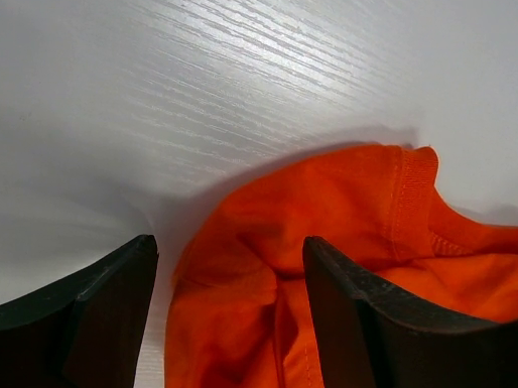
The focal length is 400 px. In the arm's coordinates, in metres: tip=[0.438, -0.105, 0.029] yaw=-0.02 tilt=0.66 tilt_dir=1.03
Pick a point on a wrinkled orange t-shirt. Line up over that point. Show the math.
Wrinkled orange t-shirt: pixel (244, 373)
Where the gripper would land: (224, 238)
Error right in the picture ~ 0.006 m
Error up in the picture ~ -0.063 m
Picture right, in the arm's axes = (cos(yaw), sin(yaw)) = (cos(-0.02), sin(-0.02)) = (1.000, -0.020)
Picture up, in the arm's axes = (-sin(yaw), cos(yaw)) = (0.020, 1.000)
Move = error right * picture right + error up * picture up = 0.006 * (1.000, -0.020) + (-0.063) * (0.020, 1.000) = (0.005, -0.063) m
Target = tip + move = (0.438, -0.105) + (0.005, -0.063) = (0.443, -0.168) m
Length of the move = sqrt(0.005**2 + (-0.063)**2) = 0.063 m
Already lined up (within 0.02 m)? 0.063 >= 0.02, so no
